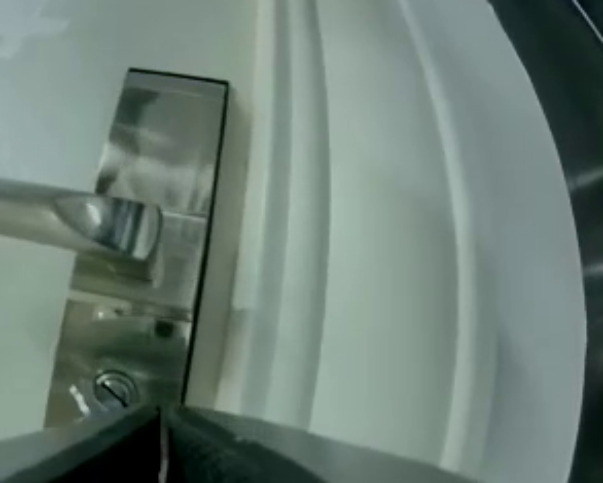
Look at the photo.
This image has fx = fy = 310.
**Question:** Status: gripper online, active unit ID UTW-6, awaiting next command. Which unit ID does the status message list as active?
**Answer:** The active unit ID is UTW-6.

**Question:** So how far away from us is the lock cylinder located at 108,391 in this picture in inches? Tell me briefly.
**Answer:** The range from the camera to the lock cylinder located at 108,391 is 4.4 inches.

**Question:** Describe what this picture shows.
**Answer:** A close, tilted view shows a shiny metal handle on a rectangular plate with a keyhole, mounted on a pale panelled surface, with dark gripper parts at the bottom edge.

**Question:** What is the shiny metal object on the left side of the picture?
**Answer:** A door handle with its backplate

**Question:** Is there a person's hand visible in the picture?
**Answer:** No, there isn't.

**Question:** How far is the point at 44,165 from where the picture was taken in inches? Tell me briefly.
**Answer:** The estimated depth of the point at 44,165 from the camera is 5.4 inches.

